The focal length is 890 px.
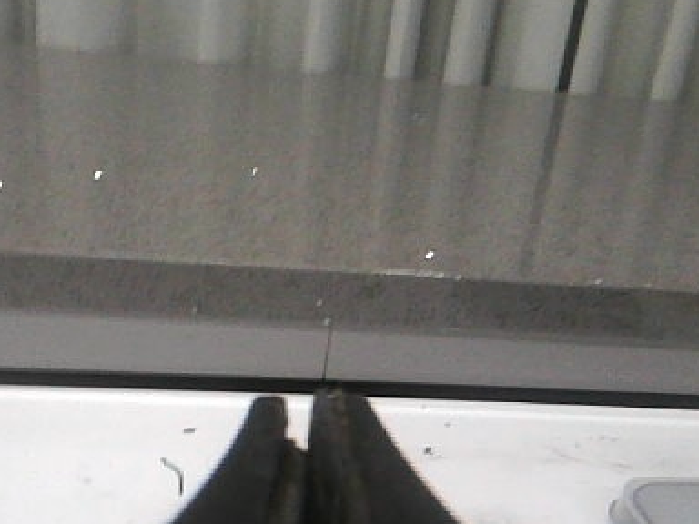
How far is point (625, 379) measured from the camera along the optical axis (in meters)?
0.633

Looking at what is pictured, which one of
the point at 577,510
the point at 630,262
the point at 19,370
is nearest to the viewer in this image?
the point at 577,510

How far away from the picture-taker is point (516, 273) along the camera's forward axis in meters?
0.587

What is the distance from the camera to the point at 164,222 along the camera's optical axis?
1.950ft

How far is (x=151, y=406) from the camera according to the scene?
21.90 inches

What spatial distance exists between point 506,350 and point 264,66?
648 mm

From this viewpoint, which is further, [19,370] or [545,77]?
[545,77]

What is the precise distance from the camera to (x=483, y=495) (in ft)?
1.706

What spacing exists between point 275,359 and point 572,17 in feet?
2.599

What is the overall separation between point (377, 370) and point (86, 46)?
2.262 feet

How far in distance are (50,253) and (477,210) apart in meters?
0.329

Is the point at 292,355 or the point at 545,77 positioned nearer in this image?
the point at 292,355

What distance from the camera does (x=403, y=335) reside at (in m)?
0.589

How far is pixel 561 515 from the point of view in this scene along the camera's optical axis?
512 mm

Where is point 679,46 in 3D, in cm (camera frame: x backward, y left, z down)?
(-120.5, -43.6, -28.5)

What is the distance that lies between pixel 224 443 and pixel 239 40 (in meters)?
0.724

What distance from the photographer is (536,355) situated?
612mm

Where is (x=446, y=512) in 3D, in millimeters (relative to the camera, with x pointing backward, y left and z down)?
(-87, -9, 24)

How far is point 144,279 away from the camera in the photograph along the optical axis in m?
0.541

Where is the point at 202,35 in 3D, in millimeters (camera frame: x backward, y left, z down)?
(-1109, 183, -283)

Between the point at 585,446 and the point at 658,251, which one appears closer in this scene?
the point at 585,446

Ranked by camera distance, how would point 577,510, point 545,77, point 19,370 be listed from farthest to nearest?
point 545,77, point 19,370, point 577,510

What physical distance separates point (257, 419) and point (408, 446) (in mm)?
453
